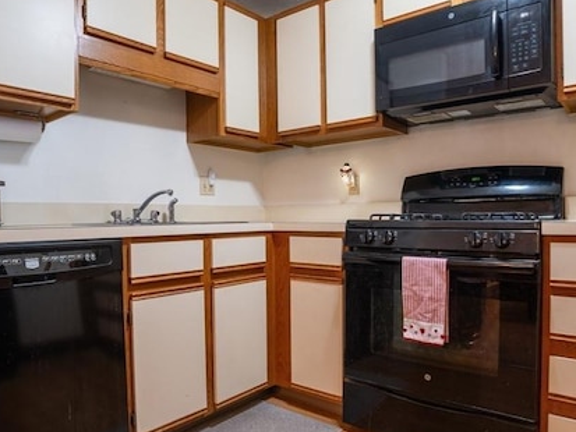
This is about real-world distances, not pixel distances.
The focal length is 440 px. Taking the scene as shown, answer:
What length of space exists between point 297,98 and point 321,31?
36 cm

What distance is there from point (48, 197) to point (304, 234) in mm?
1153

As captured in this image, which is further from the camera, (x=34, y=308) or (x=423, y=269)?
(x=423, y=269)

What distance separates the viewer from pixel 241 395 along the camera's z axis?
2075 mm

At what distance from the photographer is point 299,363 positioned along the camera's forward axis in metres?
2.14

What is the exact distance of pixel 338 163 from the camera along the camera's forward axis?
2.61 m

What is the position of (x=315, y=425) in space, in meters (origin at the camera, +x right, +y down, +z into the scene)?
(0.13, 0.97, 1.98)

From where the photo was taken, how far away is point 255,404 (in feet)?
7.26

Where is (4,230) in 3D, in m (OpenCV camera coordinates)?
(-0.84, 0.04, 1.32)

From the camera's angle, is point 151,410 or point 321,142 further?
point 321,142

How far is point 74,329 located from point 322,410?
4.10 ft

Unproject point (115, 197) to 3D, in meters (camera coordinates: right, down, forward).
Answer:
(-0.85, -0.09, 2.17)

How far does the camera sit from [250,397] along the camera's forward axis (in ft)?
7.26

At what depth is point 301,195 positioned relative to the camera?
108 inches

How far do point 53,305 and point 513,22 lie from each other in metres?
1.96

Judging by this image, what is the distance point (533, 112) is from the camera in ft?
6.43

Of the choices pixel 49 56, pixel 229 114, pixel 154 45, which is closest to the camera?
pixel 49 56

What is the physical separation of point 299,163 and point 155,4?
3.91ft

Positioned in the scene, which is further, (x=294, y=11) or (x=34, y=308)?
(x=294, y=11)

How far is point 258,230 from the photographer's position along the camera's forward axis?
2162 mm

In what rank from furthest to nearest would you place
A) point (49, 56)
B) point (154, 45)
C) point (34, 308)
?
point (154, 45) → point (49, 56) → point (34, 308)

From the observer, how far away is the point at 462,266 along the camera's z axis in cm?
159

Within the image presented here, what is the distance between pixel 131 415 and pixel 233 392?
52cm
